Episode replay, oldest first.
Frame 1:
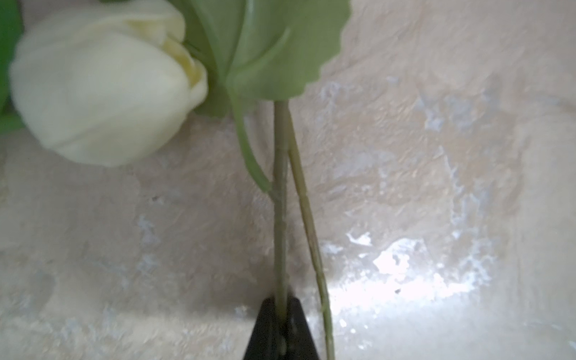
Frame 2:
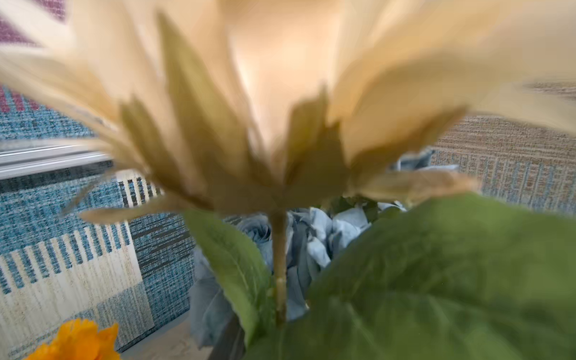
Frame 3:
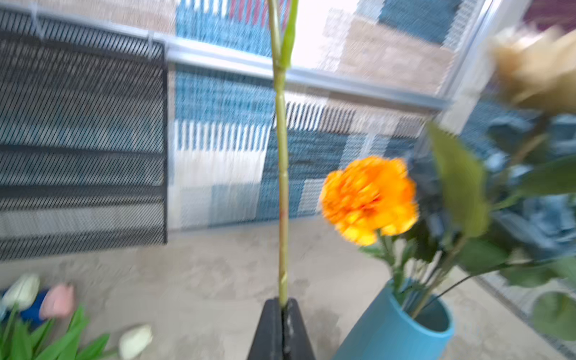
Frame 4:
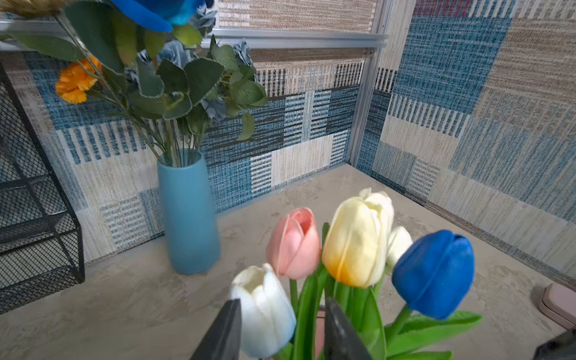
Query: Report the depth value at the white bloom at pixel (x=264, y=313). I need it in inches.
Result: 4.7 inches
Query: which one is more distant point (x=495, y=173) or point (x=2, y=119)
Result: Point (x=495, y=173)
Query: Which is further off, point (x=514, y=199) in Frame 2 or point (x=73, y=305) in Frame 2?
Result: Point (x=514, y=199) in Frame 2
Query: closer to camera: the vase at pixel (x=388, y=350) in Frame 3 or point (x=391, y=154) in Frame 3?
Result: The vase at pixel (x=388, y=350) in Frame 3
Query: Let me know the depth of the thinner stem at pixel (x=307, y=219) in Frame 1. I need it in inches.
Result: 3.5 inches
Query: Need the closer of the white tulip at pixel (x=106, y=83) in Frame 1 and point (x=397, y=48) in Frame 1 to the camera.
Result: The white tulip at pixel (x=106, y=83) in Frame 1
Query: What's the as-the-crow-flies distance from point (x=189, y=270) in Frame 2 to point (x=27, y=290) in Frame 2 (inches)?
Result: 10.7 inches
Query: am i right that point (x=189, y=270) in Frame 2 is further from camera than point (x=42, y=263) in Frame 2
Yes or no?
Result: Yes
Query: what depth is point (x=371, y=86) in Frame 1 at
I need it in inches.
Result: 3.2 inches
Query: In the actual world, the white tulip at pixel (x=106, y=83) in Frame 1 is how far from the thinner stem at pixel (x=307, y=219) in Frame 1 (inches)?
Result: 2.7 inches
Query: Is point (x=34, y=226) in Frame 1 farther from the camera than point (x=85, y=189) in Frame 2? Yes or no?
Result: No
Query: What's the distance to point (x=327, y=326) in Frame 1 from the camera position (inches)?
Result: 3.9 inches
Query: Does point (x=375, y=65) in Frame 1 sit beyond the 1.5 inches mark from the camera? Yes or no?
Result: Yes
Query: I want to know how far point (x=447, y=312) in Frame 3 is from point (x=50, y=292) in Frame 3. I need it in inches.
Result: 20.8 inches
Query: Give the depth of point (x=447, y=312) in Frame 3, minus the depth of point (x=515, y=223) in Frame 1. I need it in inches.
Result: 7.1 inches
